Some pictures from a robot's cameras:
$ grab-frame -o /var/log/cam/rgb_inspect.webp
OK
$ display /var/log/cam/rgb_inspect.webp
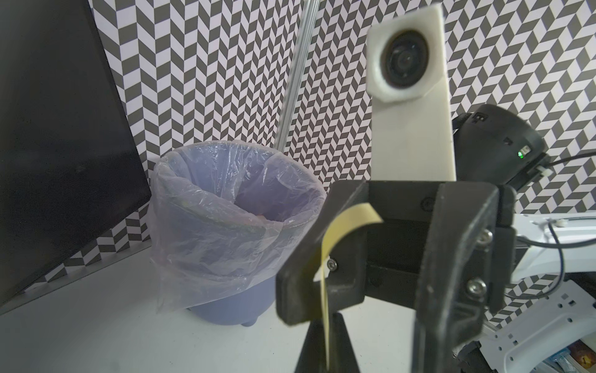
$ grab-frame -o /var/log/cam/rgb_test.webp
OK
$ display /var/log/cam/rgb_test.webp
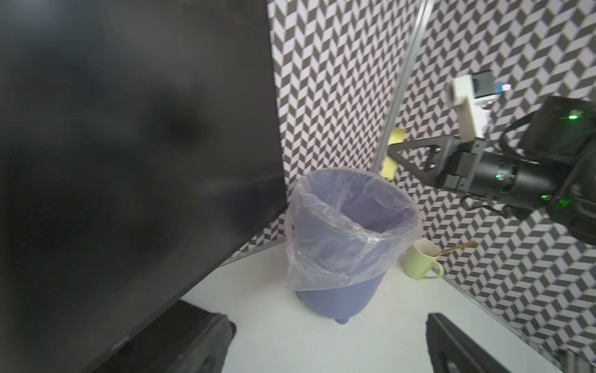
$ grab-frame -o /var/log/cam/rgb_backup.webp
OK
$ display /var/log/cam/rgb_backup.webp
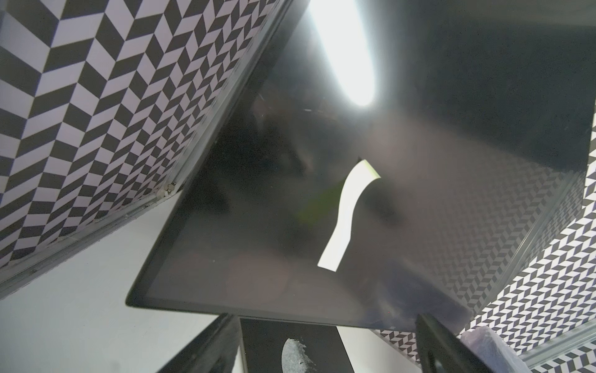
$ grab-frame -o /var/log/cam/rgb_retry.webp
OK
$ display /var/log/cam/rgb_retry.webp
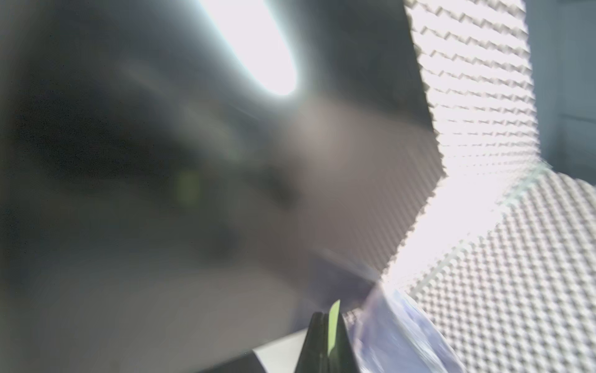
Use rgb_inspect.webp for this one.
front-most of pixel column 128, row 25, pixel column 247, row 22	Pixel column 128, row 25
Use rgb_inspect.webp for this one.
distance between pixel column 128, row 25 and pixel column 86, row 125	0.196 m
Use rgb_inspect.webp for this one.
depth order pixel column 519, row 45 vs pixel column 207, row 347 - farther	Pixel column 519, row 45
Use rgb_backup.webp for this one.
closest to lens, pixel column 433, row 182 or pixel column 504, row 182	Pixel column 433, row 182
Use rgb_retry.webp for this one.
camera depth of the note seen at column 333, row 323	0.083 m
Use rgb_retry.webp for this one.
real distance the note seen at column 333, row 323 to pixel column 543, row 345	0.951 m
